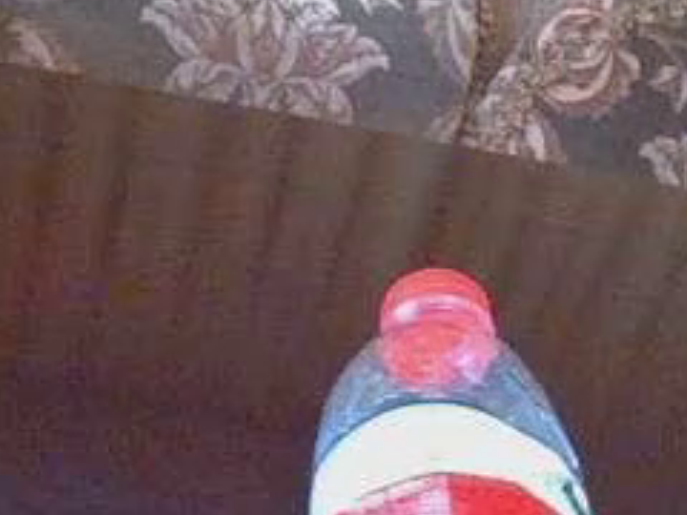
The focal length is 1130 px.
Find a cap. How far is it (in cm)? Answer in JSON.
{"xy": [442, 344], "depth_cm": 28.3}
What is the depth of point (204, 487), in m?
0.310
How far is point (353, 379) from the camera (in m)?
0.282
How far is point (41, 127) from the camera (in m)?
0.453
